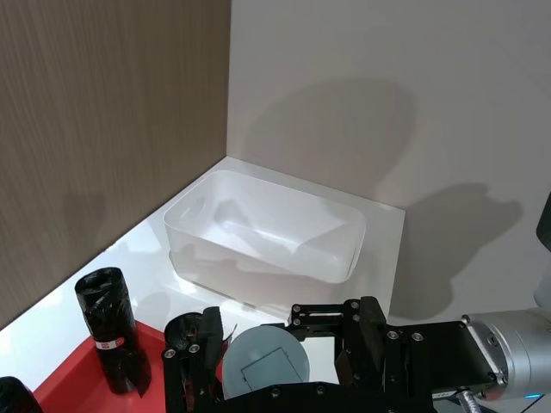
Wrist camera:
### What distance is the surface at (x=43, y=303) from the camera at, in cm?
50.8 cm

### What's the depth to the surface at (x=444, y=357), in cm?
21.9 cm

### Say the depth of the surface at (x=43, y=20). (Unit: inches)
15.4 in

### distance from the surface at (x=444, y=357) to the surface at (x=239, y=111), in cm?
74.3 cm

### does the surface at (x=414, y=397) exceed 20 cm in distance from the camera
nope

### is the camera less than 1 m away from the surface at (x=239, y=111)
yep

